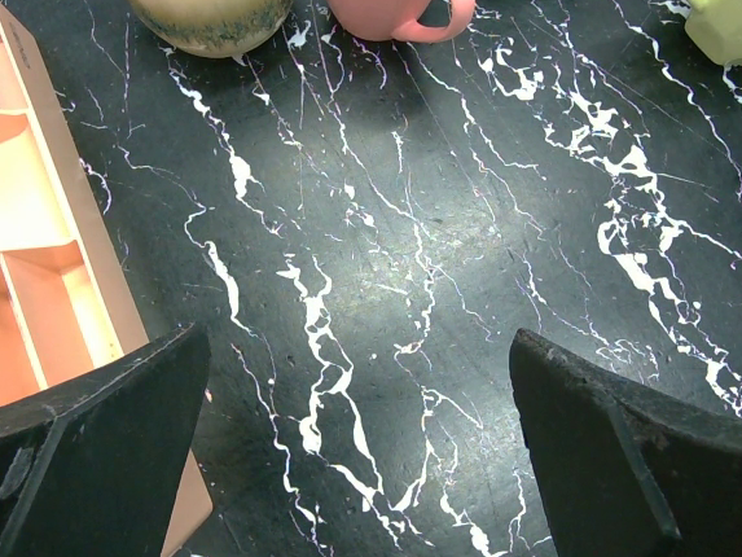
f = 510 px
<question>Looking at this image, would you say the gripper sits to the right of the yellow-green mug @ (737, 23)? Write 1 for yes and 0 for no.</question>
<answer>0</answer>
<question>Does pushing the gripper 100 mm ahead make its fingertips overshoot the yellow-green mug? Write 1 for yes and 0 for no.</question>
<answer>0</answer>
